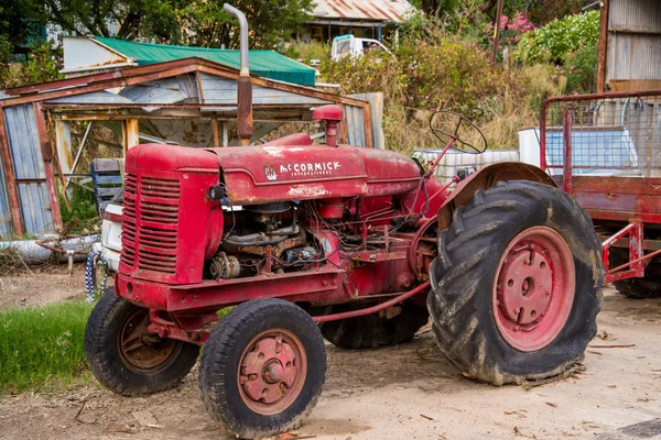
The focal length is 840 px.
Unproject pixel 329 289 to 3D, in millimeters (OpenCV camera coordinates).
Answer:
(-3, 427, 5152)

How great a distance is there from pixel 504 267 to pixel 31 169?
26.6 ft

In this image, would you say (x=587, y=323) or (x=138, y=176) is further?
(x=587, y=323)

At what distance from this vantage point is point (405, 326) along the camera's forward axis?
646 centimetres

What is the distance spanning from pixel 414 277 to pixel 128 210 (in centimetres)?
194

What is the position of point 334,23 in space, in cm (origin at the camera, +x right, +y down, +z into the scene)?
(13, -685, 2939)

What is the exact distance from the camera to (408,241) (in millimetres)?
5578

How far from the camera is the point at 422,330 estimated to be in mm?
6969

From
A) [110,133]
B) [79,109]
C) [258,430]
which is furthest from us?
[110,133]

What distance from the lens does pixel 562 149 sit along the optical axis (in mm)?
8125

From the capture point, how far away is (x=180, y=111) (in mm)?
12625

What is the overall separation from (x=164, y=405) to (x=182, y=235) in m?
1.20

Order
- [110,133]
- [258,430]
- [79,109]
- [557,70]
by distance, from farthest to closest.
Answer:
[557,70] > [110,133] > [79,109] > [258,430]

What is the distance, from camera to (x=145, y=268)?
15.4 ft

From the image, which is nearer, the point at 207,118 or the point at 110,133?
the point at 207,118

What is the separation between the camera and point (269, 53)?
1914cm

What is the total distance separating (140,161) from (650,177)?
423cm

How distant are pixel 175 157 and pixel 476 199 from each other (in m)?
1.88

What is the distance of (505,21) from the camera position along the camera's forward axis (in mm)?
25219

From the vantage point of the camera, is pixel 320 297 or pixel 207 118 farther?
pixel 207 118

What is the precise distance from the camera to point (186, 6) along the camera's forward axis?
19359 millimetres

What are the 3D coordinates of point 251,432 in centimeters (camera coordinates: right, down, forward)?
(-41, 110, 436)

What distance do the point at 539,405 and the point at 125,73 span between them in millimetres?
8772
